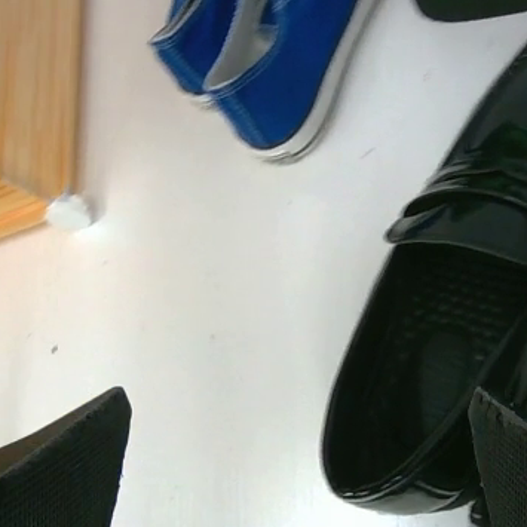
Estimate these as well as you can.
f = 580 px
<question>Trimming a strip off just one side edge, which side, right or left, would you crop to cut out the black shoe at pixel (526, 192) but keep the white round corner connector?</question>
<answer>right</answer>
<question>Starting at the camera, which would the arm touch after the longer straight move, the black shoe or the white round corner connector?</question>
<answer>the white round corner connector</answer>
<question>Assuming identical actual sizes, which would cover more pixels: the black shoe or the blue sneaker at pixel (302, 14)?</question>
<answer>the black shoe</answer>
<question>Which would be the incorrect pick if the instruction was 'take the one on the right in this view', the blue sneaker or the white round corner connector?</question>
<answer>the white round corner connector</answer>
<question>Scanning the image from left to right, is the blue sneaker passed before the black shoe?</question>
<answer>yes</answer>
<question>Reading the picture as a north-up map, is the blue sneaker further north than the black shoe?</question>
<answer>yes</answer>
